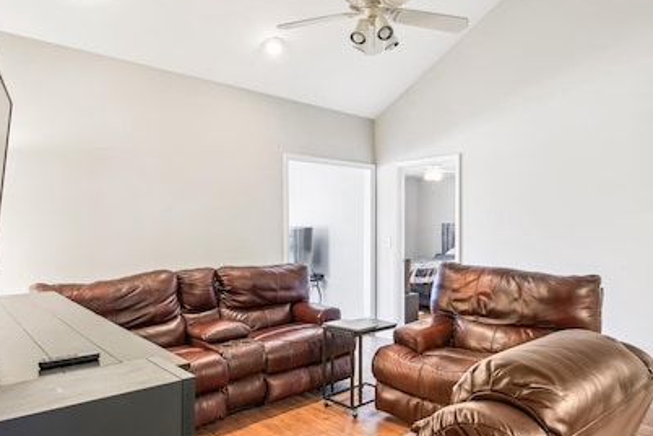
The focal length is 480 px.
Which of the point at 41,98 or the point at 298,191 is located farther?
the point at 298,191

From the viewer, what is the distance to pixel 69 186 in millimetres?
3693

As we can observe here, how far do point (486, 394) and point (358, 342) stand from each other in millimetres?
2995

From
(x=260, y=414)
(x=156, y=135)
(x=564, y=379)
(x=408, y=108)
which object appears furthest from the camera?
(x=408, y=108)

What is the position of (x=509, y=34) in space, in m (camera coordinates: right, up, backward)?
(1.74, 1.73, -4.45)

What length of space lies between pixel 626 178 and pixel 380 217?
2.79 metres

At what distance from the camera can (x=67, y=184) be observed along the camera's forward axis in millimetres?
3688

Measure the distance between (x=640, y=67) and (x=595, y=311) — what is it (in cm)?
200

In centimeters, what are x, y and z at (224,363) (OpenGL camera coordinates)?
(-65, -95, -322)

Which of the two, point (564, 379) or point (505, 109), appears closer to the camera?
point (564, 379)

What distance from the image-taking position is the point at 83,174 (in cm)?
376

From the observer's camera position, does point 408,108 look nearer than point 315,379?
No

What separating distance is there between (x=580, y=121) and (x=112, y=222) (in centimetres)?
391

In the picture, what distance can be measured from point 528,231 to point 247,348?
2691 millimetres

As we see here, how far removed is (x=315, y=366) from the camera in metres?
3.76

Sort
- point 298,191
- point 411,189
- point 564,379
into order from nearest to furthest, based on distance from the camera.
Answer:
point 564,379 < point 298,191 < point 411,189

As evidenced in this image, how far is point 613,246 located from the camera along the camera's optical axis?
3748 mm

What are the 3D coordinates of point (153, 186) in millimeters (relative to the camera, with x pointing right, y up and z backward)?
(-1409, 262, -4128)

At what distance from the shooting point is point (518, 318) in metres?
3.26

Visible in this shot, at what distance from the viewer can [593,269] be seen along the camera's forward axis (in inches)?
152

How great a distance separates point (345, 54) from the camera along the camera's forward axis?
4542 mm

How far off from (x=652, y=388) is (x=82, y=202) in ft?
12.2

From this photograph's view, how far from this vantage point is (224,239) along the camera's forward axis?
4.58 meters
